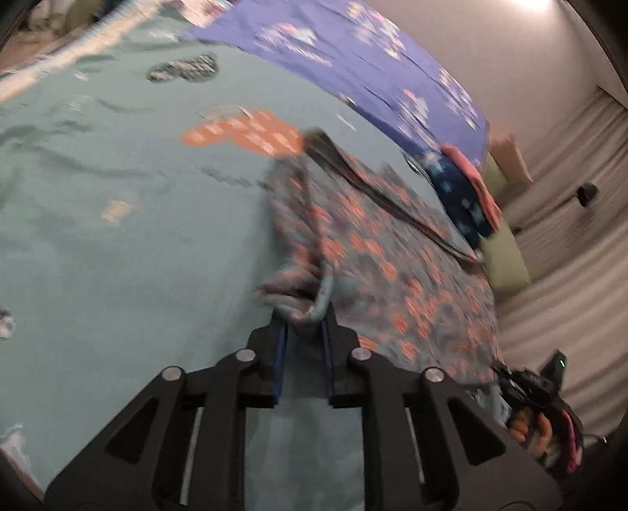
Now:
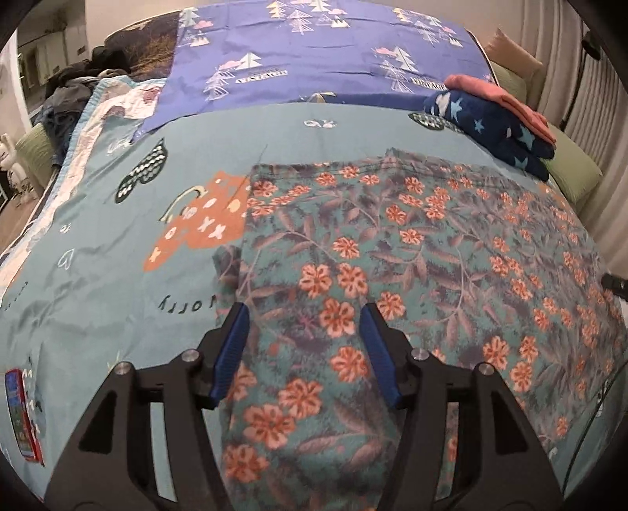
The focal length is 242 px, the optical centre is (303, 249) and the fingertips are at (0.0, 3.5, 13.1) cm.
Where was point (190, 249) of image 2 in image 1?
[237, 146]
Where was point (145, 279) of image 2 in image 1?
[184, 149]
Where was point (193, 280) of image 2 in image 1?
[242, 166]
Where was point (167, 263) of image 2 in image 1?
[210, 146]
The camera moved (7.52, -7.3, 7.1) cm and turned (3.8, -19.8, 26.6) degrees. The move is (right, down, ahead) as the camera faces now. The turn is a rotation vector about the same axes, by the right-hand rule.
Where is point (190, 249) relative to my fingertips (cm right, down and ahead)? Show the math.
In image 1: (237, 146)
Lens distortion: small
Without the rotation = (237, 146) rotated by (-3.8, 19.8, -26.6) degrees = (288, 188)
Shift in x = 288 - 190 = 98 px
Pixels from centre = 288 - 303 = -15 px
Depth = (focal length * move right - pixels from centre * move ahead) / shift = (242 * 7.52 - (-15) * 7.1) / 98 = (1819.84 - (-106.5)) / 98 = 1926.34 / 98 = 19.7 cm
Right of the camera ~ -10.0 cm
Down from the camera ~ 0.0 cm
From the fingertips = (right, down, depth) - fingertips = (-10.0, 0.0, 19.7) - (0.0, 3.5, 13.1) = (-10.0, -3.5, 6.6) cm
Between the fingers? no
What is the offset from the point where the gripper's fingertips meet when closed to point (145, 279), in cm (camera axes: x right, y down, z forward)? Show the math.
In image 1: (184, 149)
Lens distortion: large, but it mostly cancels out here
Without the rotation = (184, 149) rotated by (-3.8, 19.8, -26.6) degrees = (251, 215)
Shift in x = 251 - 145 = 106 px
Pixels from centre = 251 - 303 = -52 px
Depth = (focal length * move right - pixels from centre * move ahead) / shift = (242 * 7.52 - (-52) * 7.1) / 106 = (1819.84 - (-369.2)) / 106 = 2189.04 / 106 = 20.7 cm
Right of the camera ~ -16.0 cm
Down from the camera ~ 3.1 cm
From the fingertips = (right, down, depth) - fingertips = (-16.0, 3.1, 20.7) - (0.0, 3.5, 13.1) = (-16.0, -0.4, 7.6) cm
Between the fingers? no
